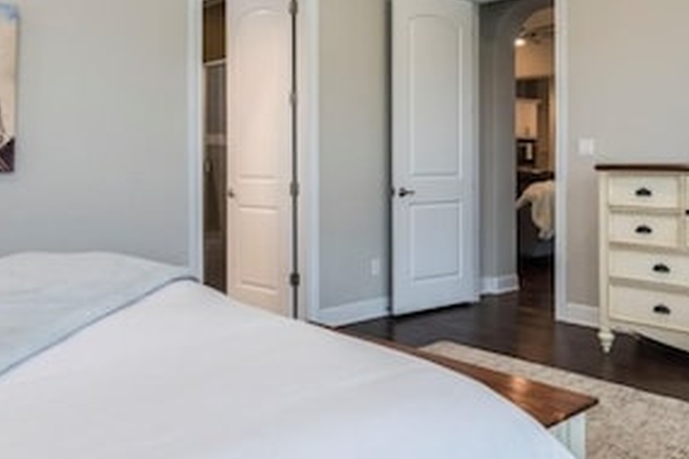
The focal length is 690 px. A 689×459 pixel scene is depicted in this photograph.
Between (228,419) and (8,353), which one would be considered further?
(8,353)

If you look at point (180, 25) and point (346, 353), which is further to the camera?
point (180, 25)

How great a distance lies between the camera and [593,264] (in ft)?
14.4

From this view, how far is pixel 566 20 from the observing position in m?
4.34

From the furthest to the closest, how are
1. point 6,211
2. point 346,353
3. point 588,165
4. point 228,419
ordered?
point 588,165 → point 6,211 → point 346,353 → point 228,419

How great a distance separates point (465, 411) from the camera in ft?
3.71

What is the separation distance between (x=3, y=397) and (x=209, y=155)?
17.0 feet

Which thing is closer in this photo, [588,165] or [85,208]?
[85,208]

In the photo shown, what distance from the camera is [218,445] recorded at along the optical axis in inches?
38.1

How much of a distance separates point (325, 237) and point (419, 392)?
3.38 meters

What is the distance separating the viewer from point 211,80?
6.10 metres

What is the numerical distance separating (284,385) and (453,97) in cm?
399

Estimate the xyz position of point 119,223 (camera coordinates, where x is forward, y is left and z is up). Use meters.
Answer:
(3.67, 1.13, 0.05)

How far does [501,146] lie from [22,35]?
11.9 ft

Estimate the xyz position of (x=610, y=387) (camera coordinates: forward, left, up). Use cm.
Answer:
(323, -122, -71)

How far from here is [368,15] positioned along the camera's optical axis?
4.60 meters

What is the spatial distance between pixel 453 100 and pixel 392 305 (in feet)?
4.94

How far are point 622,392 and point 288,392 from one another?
2441 millimetres

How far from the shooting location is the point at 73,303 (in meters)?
1.66

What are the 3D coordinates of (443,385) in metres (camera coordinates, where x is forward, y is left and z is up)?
(1.20, -0.17, -0.25)

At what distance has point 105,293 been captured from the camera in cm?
175

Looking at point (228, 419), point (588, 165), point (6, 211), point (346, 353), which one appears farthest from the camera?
point (588, 165)

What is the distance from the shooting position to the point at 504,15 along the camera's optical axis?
214 inches
